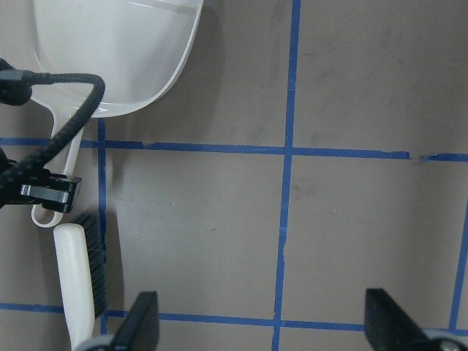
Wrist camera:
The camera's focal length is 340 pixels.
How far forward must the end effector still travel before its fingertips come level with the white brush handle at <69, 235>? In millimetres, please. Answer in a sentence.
The fingertips would come level with the white brush handle at <69, 235> after a forward move of 244 millimetres.
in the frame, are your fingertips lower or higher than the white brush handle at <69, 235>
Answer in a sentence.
The fingertips are lower in the frame.
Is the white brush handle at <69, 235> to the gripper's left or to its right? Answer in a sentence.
With the gripper as reference, the white brush handle at <69, 235> sits to the left.
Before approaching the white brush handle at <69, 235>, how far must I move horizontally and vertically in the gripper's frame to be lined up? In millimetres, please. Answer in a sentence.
To center the white brush handle at <69, 235> on the tool axis, the gripper moves 213 millimetres to the left and 37 millimetres down.
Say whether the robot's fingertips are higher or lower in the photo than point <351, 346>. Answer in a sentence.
The robot's fingertips are higher in the photo.
